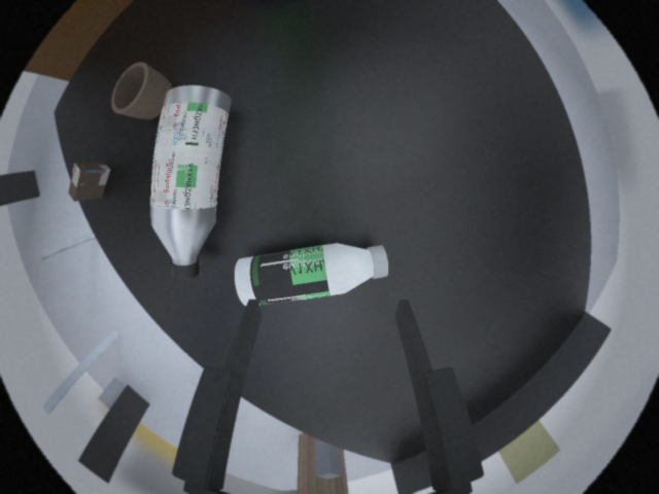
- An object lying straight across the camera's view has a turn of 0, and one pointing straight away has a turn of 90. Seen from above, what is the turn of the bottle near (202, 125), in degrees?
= 82
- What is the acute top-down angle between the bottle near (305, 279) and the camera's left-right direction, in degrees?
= 8
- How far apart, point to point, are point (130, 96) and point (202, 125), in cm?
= 15.4
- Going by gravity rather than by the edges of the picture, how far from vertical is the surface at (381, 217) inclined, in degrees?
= 90
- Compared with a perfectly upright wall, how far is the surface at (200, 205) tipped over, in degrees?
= 29
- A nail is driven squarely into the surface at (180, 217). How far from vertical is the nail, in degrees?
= 30
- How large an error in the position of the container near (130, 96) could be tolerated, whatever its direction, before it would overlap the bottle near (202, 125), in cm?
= 3.3
